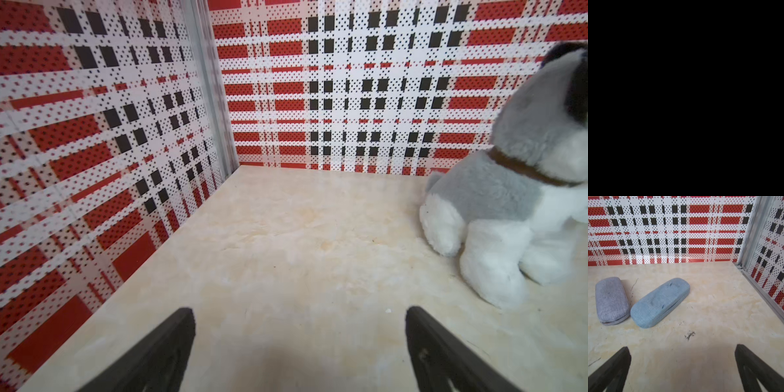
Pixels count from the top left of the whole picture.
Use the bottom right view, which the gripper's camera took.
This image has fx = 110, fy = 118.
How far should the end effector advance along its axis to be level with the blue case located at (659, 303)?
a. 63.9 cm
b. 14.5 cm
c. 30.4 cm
b
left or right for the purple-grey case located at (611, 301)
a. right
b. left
b
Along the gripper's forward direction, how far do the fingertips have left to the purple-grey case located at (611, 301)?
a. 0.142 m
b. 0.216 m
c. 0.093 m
a
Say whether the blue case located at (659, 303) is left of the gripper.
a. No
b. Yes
b
